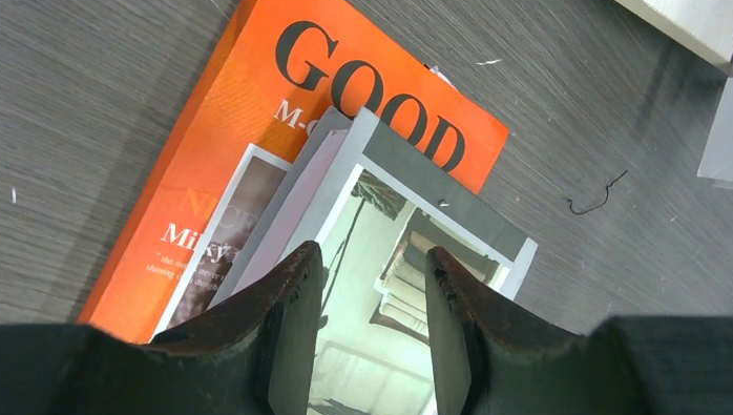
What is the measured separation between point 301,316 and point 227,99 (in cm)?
13.4

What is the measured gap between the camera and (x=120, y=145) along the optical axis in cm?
22.0

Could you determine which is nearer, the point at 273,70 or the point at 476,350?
the point at 476,350

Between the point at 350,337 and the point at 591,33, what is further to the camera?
the point at 591,33

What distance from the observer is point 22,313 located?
21.6cm

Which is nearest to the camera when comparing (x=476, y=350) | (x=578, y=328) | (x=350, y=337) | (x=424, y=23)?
(x=476, y=350)

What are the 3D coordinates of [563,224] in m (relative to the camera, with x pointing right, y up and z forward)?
(0.179, -0.015, 0.407)

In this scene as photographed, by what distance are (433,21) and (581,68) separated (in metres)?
0.160

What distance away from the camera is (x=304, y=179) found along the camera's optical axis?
0.229m

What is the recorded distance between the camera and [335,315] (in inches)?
8.74

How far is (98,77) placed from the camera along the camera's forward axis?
0.210m

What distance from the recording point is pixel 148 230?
20.6 cm

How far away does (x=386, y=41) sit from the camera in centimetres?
24.3

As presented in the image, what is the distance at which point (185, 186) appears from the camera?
0.688ft

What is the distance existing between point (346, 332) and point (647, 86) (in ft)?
1.284

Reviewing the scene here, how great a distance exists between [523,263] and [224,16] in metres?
0.222

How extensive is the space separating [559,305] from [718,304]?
373mm

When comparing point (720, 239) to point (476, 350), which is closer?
point (476, 350)

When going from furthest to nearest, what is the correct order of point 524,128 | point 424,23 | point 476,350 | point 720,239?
point 720,239 > point 524,128 > point 424,23 > point 476,350

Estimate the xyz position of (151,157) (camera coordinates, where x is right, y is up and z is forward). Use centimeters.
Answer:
(-10.7, 2.5, 22.8)

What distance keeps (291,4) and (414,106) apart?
3.48 inches

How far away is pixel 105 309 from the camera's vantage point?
205 millimetres

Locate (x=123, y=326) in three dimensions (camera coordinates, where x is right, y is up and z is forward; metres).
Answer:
(-0.111, -0.054, 0.210)
